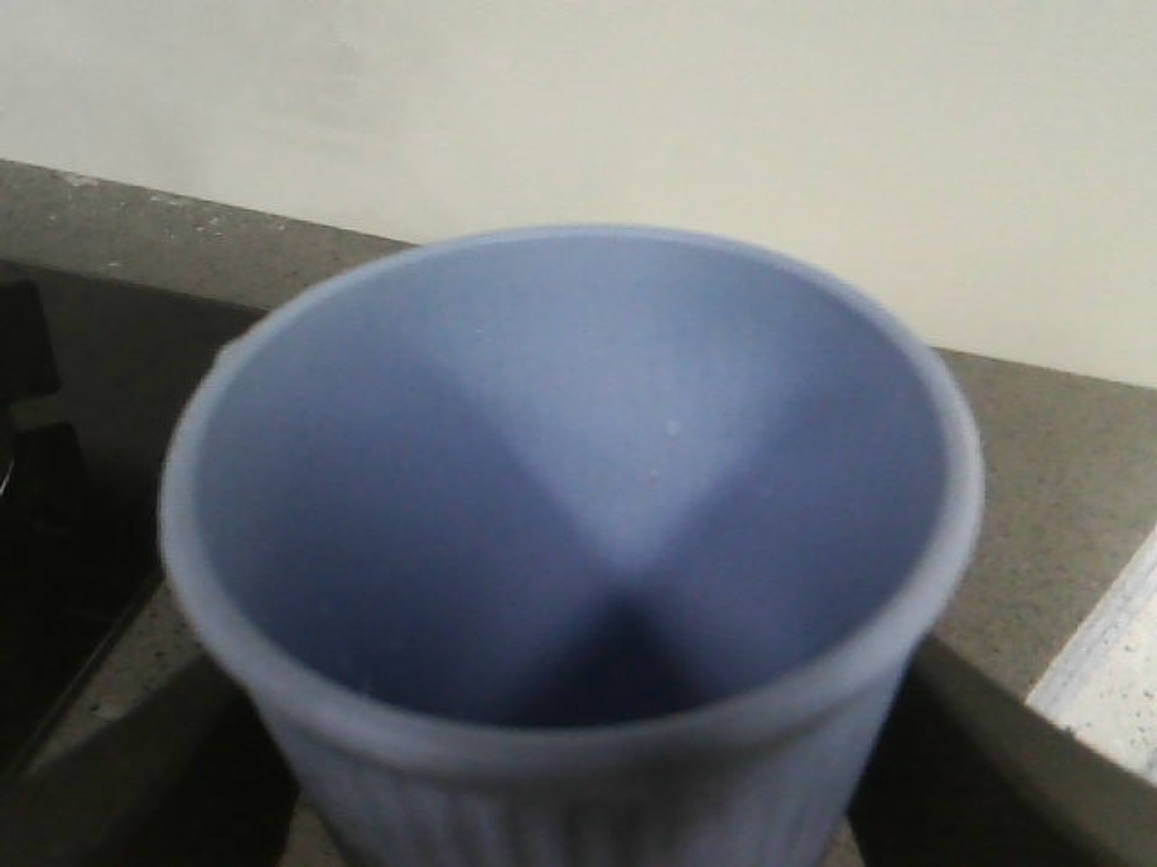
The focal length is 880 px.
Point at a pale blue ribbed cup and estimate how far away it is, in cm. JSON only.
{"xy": [579, 490], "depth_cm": 13.1}
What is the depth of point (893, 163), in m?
0.451
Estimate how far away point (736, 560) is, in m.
0.125
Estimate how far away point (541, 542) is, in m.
0.134
